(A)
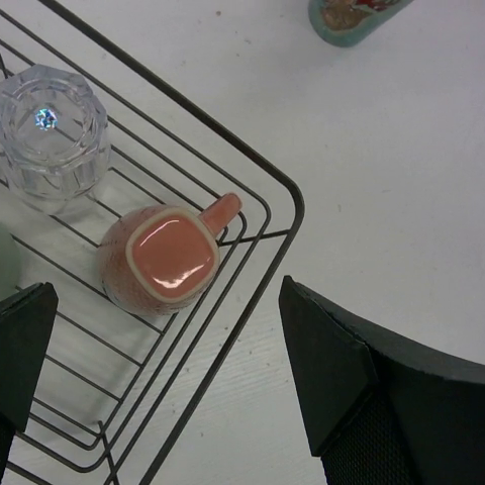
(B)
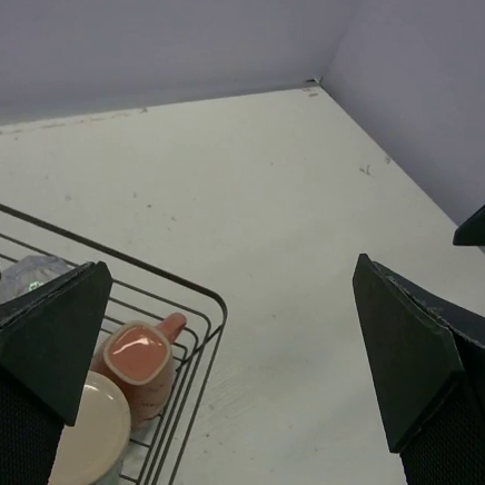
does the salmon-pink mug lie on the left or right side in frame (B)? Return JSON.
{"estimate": "left"}
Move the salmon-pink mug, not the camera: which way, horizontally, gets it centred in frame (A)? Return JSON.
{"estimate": "right"}
